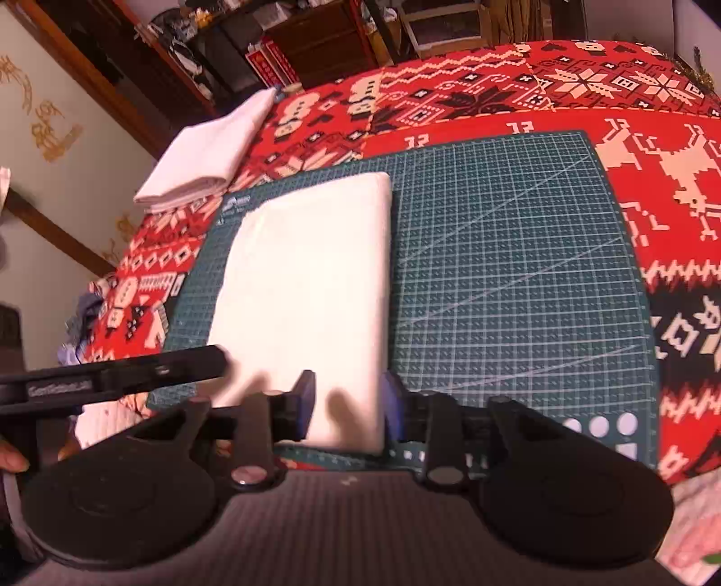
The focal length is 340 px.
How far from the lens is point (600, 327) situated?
0.17 metres

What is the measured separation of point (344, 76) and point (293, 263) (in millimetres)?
1776

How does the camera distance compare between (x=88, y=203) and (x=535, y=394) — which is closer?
(x=535, y=394)

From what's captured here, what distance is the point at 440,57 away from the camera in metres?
0.41

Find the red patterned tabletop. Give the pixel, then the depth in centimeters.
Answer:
[496,90], 31.5 centimeters

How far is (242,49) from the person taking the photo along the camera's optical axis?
1802 mm

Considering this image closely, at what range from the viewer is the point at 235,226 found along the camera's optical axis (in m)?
0.38

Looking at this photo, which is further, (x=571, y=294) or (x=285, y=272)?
(x=285, y=272)

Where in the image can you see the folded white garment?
(307, 298)

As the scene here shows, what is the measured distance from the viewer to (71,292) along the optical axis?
115.8cm

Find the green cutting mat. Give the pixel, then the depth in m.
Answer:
[509,280], 0.209 m

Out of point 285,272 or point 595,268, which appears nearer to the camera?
point 595,268

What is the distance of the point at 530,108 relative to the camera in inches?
11.00

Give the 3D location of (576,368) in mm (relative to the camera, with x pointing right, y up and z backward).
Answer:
(137, -43, -163)

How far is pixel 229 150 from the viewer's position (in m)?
0.45

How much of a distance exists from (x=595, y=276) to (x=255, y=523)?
23.4 centimetres

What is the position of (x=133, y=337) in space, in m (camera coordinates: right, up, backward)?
(-0.285, -0.055, -0.380)

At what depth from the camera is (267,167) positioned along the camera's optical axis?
427mm

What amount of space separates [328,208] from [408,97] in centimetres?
24.2

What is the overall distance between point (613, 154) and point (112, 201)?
186.3cm
